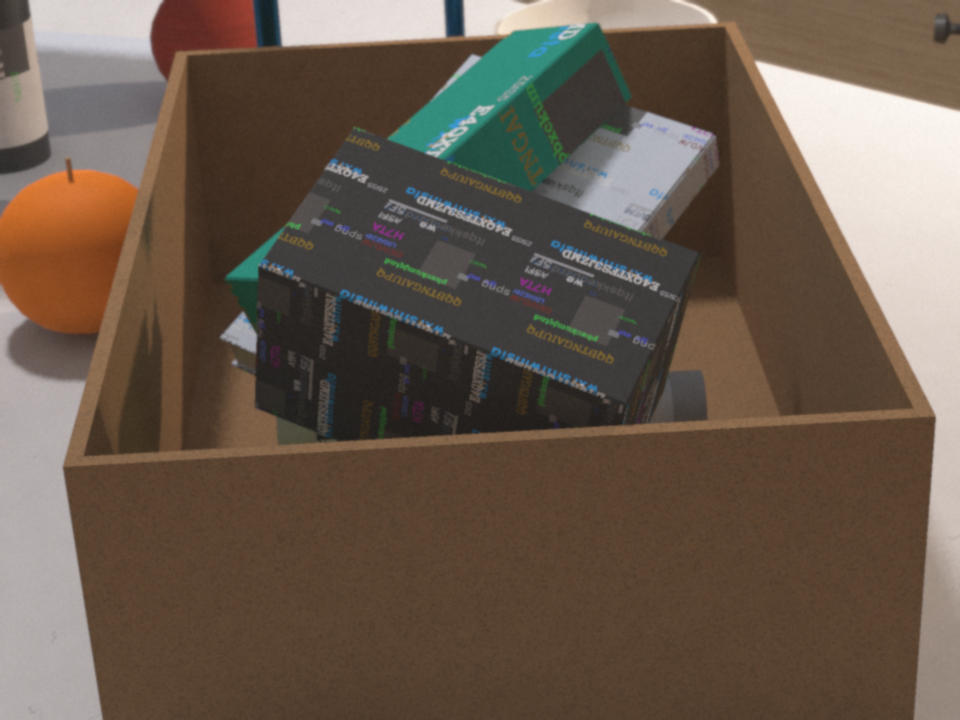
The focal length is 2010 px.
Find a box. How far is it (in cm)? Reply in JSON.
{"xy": [459, 306], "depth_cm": 62.1}
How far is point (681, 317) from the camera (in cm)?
66.4
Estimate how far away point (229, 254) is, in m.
0.974
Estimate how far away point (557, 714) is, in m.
0.644
